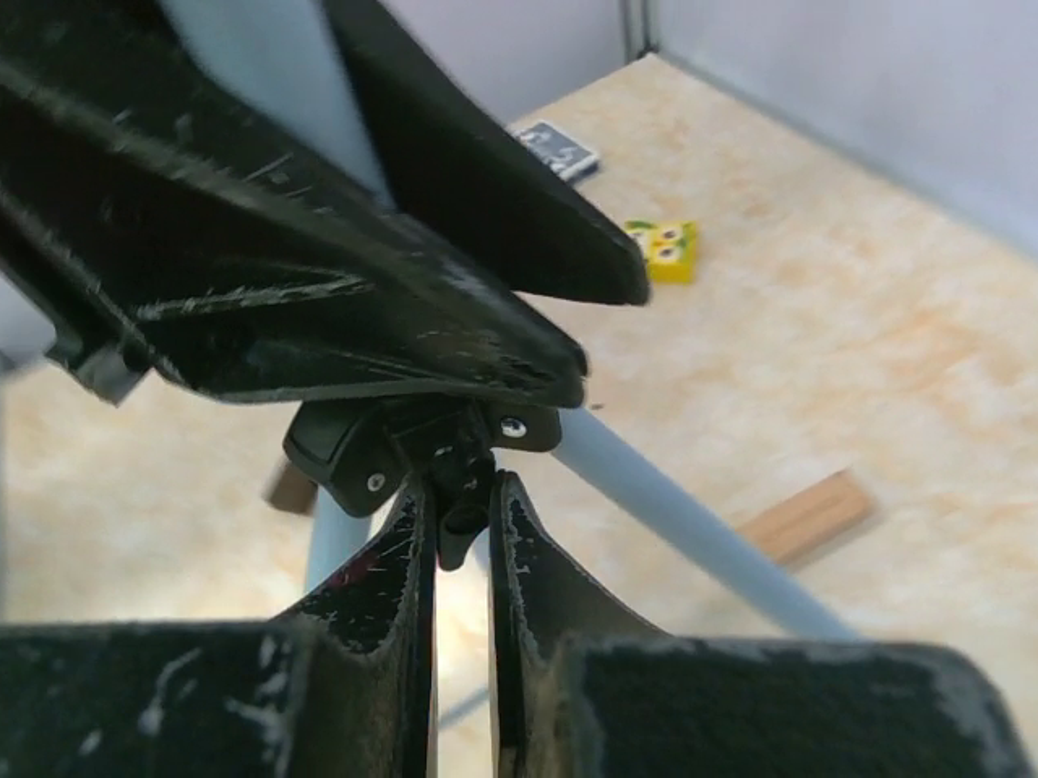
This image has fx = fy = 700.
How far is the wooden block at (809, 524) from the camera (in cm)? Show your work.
True size ≈ 2.7 cm
Opposite edges: (794, 496), (821, 545)
Size in pixels = √((821 - 794)² + (545 - 496)²) = 56 px
Distance from the camera = focal length · true size / size in pixels = 700 · 2.7 / 56 = 33.8 cm
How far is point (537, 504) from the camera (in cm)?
42.5
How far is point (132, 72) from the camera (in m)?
0.092
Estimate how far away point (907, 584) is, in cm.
34.8
